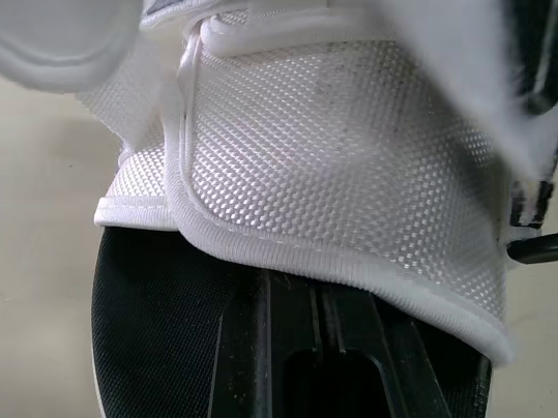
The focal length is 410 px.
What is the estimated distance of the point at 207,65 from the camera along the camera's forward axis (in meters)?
0.09

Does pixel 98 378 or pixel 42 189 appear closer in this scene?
pixel 98 378

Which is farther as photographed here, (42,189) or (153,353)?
(42,189)

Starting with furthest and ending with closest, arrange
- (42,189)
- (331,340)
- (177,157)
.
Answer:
1. (42,189)
2. (177,157)
3. (331,340)

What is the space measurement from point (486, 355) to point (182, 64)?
9.1cm

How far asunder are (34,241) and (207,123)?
0.08 m

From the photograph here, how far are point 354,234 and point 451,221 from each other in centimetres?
2.1

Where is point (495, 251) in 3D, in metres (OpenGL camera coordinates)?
(0.043, -0.009, -0.083)

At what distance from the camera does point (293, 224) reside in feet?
0.23

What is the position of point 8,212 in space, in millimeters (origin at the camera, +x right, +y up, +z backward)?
(-91, -1, -133)

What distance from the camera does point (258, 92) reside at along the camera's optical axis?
86mm

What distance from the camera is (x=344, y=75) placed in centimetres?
8.2

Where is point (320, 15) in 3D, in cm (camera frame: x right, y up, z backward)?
(0.9, 4.0, -8.3)

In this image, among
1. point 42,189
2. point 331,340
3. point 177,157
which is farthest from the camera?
point 42,189

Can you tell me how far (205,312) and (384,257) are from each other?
44mm

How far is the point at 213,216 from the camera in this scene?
0.07 m

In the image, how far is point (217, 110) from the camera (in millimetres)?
87

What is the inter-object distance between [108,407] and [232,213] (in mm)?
56

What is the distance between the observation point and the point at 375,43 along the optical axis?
0.270ft

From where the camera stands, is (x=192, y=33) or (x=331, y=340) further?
(x=192, y=33)

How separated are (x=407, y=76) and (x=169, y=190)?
0.174 ft

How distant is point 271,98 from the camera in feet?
0.28

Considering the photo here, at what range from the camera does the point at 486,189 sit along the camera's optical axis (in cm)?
8.3
